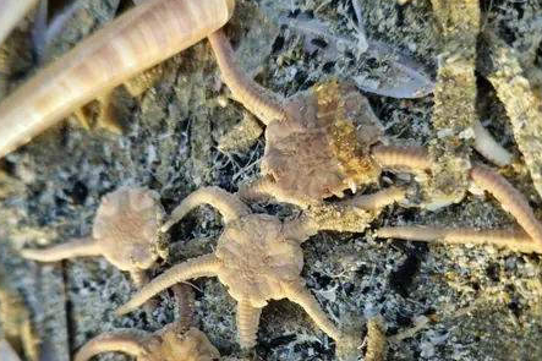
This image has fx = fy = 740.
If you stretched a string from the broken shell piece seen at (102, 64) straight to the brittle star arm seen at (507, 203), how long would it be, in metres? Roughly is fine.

0.08 m.

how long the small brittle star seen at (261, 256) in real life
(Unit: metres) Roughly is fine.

0.06 m.

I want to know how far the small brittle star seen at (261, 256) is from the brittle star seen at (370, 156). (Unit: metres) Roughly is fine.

0.03 m.

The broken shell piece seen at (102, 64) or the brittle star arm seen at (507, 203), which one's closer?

The brittle star arm.

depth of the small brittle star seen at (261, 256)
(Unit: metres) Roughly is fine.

0.14 m.

